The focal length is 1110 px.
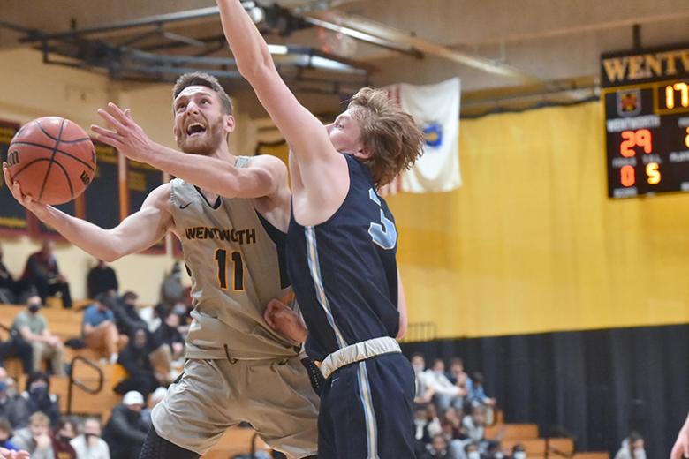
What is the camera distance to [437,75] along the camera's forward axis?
727 inches

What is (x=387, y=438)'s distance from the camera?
397 cm

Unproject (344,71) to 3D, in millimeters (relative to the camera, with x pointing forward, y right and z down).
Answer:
(18125, -7, -2566)

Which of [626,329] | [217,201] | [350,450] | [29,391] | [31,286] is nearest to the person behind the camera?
[350,450]

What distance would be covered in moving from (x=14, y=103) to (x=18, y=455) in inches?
519

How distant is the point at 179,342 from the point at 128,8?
4.68 m

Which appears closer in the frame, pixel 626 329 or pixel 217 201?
pixel 217 201

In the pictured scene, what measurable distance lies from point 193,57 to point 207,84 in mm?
12191

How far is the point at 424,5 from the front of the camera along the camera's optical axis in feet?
52.5

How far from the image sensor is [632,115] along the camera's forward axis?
1445 centimetres

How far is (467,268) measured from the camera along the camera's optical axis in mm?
19797

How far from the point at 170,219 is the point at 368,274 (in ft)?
4.42

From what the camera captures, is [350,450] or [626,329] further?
[626,329]

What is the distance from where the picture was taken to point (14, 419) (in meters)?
11.5

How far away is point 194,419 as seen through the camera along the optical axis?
491cm

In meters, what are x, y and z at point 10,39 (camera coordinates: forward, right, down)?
(15.88, -4.77, -2.71)

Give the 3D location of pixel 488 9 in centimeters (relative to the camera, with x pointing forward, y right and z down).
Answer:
(1559, 201, -308)

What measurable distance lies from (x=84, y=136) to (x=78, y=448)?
7.45 m

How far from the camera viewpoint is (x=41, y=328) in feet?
47.1

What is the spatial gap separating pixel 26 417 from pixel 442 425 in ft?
24.0

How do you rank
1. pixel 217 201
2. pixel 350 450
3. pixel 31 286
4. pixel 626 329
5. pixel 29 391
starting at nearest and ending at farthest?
pixel 350 450 → pixel 217 201 → pixel 29 391 → pixel 31 286 → pixel 626 329

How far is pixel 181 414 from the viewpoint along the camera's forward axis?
4.91m

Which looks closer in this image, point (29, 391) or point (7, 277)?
point (29, 391)
